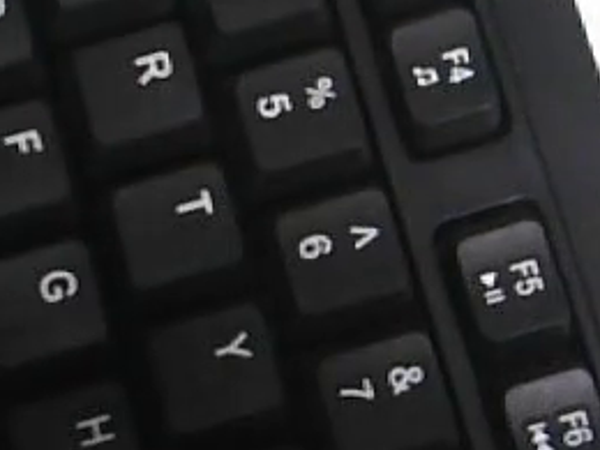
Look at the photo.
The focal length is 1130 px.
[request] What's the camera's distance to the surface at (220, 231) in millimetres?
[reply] 143 millimetres
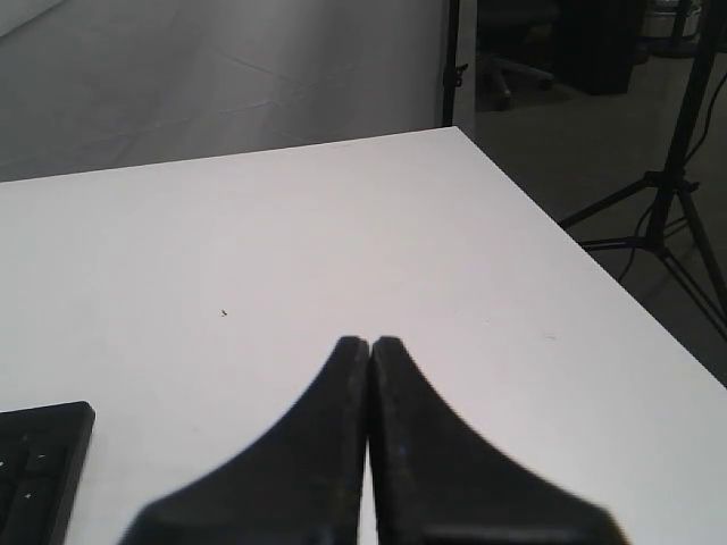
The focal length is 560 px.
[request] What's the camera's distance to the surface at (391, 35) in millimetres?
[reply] 1081 millimetres
